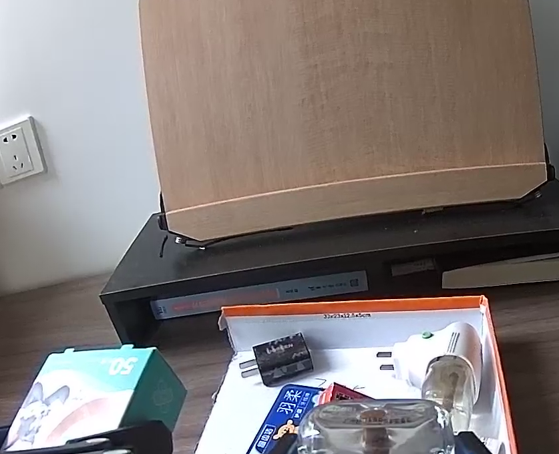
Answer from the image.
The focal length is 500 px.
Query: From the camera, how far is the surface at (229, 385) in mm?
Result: 417 mm
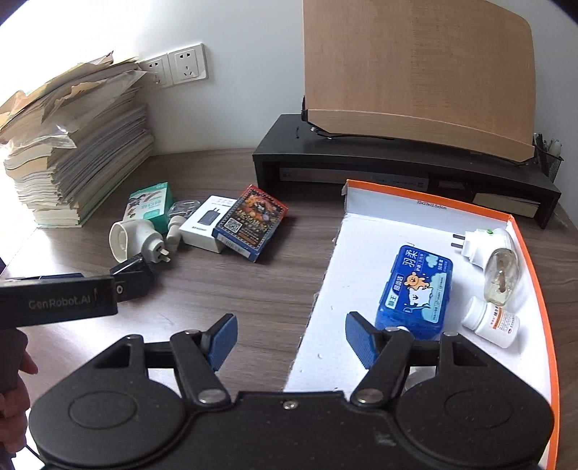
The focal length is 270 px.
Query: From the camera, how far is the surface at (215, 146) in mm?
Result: 567 mm
